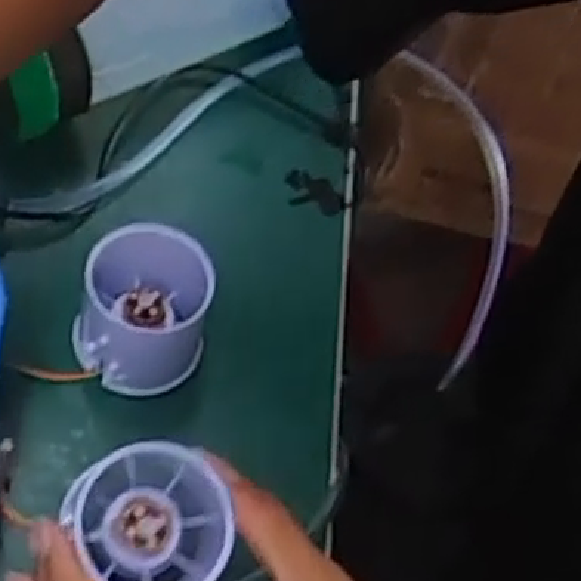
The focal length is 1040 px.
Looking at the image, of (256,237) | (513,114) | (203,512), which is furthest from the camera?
(513,114)

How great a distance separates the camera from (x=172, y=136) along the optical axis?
51.7 cm

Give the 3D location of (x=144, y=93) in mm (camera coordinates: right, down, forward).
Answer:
(-74, -99, 521)

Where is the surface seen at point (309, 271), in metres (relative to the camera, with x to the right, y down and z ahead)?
(0.008, -0.009, 0.506)

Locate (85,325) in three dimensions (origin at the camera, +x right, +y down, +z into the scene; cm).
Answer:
(-8.5, 1.5, 42.6)

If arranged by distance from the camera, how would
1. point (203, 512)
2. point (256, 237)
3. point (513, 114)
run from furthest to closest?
point (513, 114)
point (256, 237)
point (203, 512)

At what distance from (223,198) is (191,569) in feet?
0.65

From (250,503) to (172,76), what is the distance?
0.26 m

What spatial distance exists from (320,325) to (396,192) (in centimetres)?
37.2

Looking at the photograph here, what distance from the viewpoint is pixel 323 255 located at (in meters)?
0.51

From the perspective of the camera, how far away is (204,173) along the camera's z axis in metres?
0.51

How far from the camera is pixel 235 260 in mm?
501

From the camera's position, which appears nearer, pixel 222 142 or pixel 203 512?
pixel 203 512

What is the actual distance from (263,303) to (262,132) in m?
0.09

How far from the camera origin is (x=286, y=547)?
0.35 meters

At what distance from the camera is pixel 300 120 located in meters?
0.55

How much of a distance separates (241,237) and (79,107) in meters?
0.10

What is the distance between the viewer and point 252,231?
1.658 feet

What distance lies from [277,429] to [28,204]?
0.15 m

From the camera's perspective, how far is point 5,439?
0.40 m

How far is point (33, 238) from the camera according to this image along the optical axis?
18.43 inches
